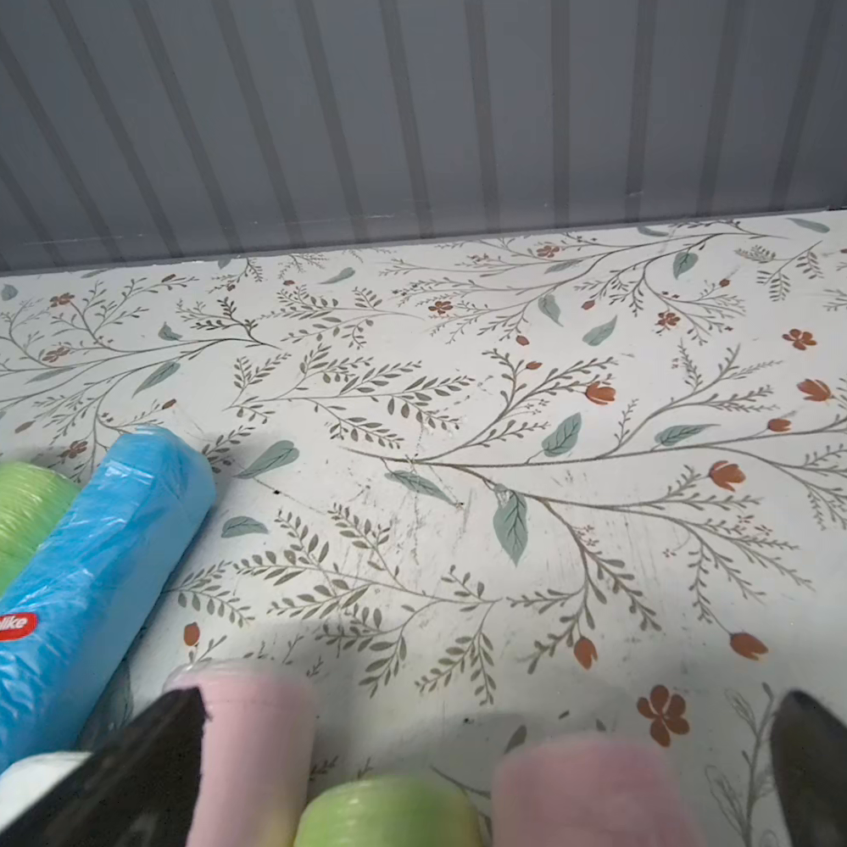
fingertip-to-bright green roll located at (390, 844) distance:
7 centimetres
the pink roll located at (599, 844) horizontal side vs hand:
Right
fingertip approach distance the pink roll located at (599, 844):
1 centimetre
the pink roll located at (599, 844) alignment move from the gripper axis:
Right: 2 centimetres, then down: 5 centimetres
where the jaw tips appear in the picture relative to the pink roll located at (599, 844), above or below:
Above
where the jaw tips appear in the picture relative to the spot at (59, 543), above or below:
Below
